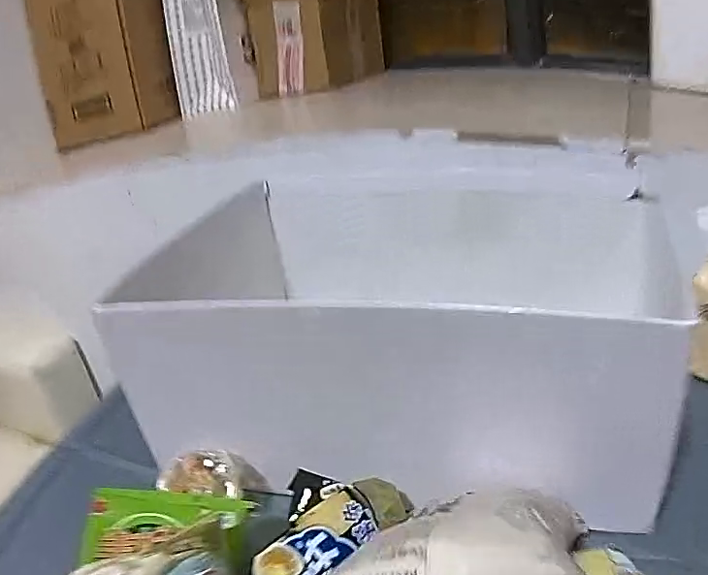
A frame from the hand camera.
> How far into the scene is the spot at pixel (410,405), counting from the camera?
about 10.1 in
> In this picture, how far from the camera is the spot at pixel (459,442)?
about 10.1 in
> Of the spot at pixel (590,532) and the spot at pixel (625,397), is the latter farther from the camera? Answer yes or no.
no
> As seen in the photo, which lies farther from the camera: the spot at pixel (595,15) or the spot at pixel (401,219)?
the spot at pixel (595,15)
